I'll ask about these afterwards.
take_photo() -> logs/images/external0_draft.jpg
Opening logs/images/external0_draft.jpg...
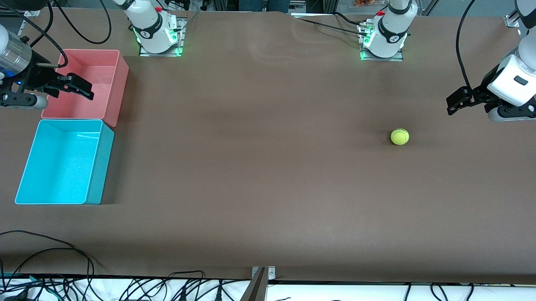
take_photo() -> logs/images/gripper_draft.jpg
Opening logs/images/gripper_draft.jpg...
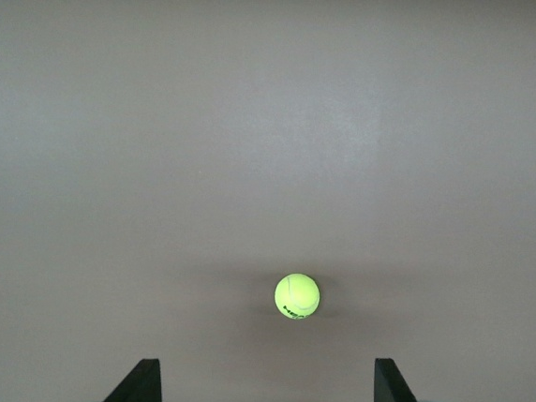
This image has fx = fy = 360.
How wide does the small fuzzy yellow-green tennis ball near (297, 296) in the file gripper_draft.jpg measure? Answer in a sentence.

I'd estimate 0.066 m.

